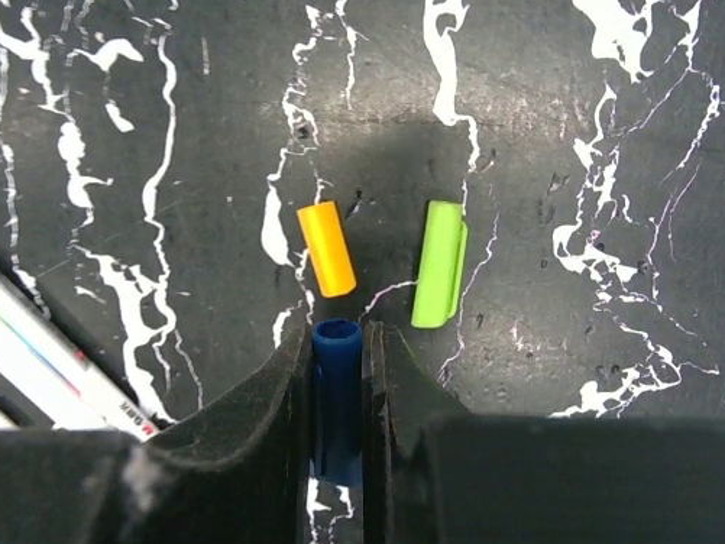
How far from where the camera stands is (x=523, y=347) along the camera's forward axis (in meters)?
0.20

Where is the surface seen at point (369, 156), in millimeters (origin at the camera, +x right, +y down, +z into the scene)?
(2, -38, 188)

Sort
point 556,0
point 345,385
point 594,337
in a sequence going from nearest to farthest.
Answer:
point 345,385 → point 556,0 → point 594,337

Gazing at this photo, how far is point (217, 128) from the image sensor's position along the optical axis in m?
0.19

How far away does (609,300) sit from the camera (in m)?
0.19

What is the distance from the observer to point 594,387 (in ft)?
0.65

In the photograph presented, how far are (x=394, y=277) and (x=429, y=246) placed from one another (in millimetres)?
18

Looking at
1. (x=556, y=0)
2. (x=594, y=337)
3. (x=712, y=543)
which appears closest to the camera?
(x=712, y=543)

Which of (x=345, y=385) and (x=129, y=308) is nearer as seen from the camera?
(x=345, y=385)

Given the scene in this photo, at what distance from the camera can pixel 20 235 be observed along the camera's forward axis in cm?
20.2

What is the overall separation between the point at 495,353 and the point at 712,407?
80 mm

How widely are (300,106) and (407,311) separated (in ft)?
0.26

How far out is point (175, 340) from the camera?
0.21 m

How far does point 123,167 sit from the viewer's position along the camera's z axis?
19.4 cm

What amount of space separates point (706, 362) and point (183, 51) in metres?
0.21

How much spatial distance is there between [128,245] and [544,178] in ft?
0.47

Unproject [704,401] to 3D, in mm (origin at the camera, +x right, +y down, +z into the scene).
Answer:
(121, 46, 198)

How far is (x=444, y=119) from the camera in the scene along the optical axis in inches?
7.23

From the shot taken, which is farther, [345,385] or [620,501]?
[345,385]

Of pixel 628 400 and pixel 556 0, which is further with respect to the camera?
pixel 628 400

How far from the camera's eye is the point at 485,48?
178 millimetres

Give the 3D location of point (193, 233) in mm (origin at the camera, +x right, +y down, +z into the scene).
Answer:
(-58, -13, 198)

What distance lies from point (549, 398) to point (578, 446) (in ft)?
0.59
